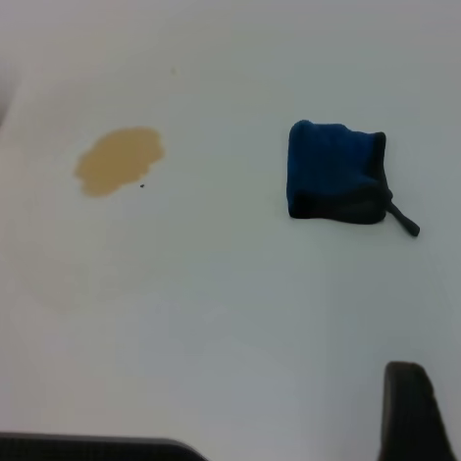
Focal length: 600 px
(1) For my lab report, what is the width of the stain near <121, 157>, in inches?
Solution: 3.6 inches or so.
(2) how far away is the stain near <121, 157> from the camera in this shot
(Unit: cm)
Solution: Roughly 61.9 centimeters from the viewpoint.
